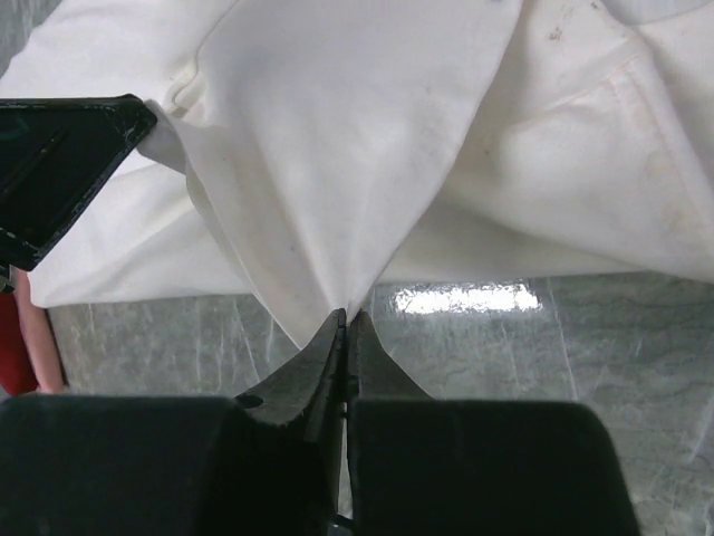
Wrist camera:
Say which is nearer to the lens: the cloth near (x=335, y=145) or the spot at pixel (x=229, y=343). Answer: The cloth near (x=335, y=145).
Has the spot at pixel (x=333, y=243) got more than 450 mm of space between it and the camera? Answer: No.
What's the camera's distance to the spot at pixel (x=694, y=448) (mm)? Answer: 153 mm.
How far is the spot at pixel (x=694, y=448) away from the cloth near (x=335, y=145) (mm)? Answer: 177 mm.
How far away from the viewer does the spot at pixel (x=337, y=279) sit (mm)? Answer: 171 mm.
